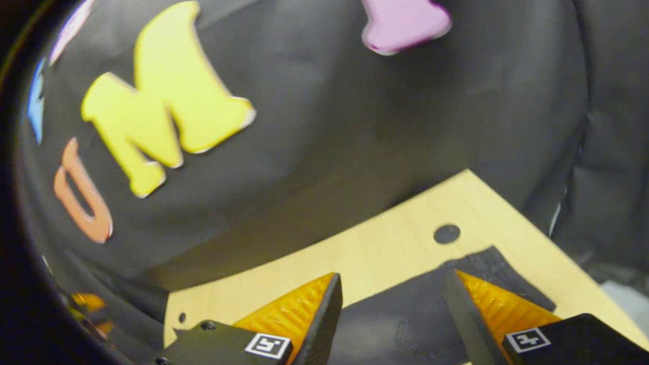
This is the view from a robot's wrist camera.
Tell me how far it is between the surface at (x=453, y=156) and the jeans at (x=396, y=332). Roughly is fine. 0.46 m
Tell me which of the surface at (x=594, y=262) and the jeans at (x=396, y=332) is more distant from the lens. The surface at (x=594, y=262)
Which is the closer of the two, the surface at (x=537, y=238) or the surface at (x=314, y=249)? The surface at (x=537, y=238)
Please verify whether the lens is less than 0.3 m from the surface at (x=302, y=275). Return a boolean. False
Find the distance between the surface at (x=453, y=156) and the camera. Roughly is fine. 0.54 m
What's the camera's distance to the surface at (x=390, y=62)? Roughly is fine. 0.44 m
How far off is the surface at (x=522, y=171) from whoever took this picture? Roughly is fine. 0.54 m
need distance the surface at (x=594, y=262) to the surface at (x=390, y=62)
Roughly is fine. 1.17 m
